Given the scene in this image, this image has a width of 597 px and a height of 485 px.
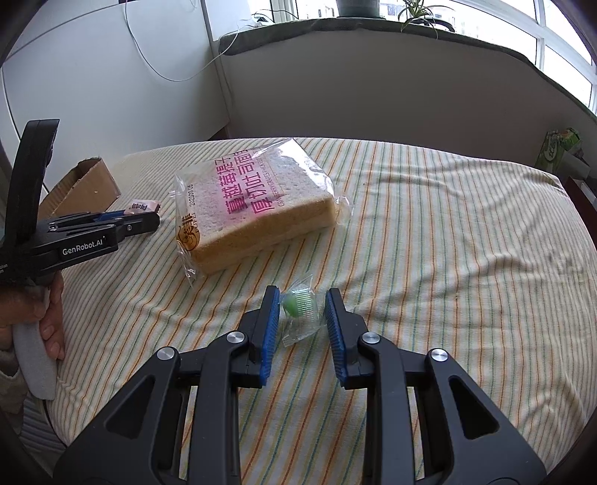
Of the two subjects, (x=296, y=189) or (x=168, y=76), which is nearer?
(x=296, y=189)

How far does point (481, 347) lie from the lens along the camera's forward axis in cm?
9.0

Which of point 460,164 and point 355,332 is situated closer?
point 355,332

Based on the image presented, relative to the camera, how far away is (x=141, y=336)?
0.118m

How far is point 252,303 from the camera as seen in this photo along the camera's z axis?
0.436 feet

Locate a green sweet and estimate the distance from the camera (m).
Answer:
(299, 309), 0.117 m

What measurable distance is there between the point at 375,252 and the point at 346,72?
567mm

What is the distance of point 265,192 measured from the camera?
148 mm

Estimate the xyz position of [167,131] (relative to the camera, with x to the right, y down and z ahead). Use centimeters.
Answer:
(-34.9, -27.4, 48.8)

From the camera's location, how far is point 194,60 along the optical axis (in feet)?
1.556

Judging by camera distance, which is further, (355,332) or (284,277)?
(284,277)

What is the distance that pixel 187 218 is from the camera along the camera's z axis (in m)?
0.135

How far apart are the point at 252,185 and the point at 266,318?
9.4 cm

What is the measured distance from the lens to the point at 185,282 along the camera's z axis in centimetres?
14.7

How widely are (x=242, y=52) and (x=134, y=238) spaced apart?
63.9 centimetres

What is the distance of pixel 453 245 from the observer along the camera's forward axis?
140mm

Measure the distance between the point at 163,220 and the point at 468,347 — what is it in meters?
0.263

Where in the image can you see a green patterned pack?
(559, 145)

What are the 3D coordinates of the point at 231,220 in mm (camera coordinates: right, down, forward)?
(-42, -10, 137)
